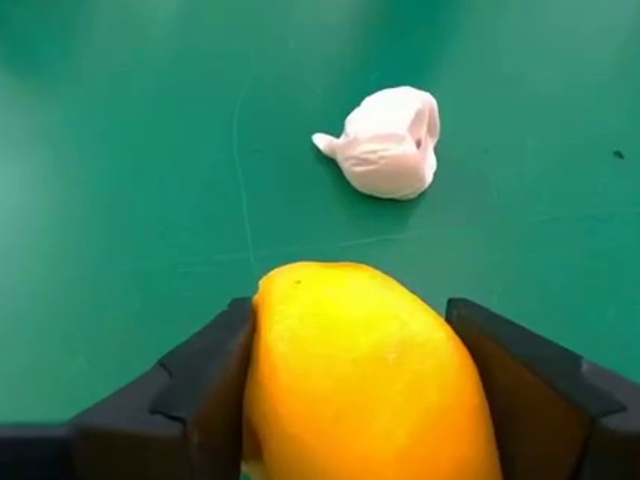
Prompt: How far away from the viewer does the lemon located at <352, 371> sit? [centimetres] Roughly is fine. Just the number.
Response: 8

Prompt: Need depth of the garlic bulb located at <388, 140> from the camera. [centimetres] Roughly is fine. Just the number.
Response: 15

Prompt: quick check: point <54, 3> or point <542, 453> closer to cam?
Response: point <542, 453>

Prompt: Which sits further from the lens, point <328, 40> or point <337, 246>?
Response: point <328, 40>

Prompt: I'd like the distance from the camera to point <220, 280>. [centimetres] Roughly is fine. Just the number.
Response: 15

Prompt: Checking: how far is point <361, 261> from my camera right now? [centimetres] Roughly is fine. Just the number.
Response: 15

Prompt: How much distance separates the camera from point <451, 254>? [centimetres] Roughly is fine. Just the number.
Response: 16

